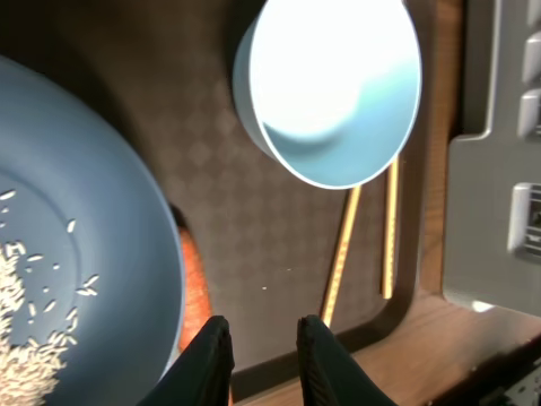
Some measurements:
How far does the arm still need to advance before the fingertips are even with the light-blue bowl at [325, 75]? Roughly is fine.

0.18 meters.

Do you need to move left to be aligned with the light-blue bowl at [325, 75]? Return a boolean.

False

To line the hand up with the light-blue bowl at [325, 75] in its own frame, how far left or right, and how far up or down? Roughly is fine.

0.04 meters to the right; 0.04 meters up.

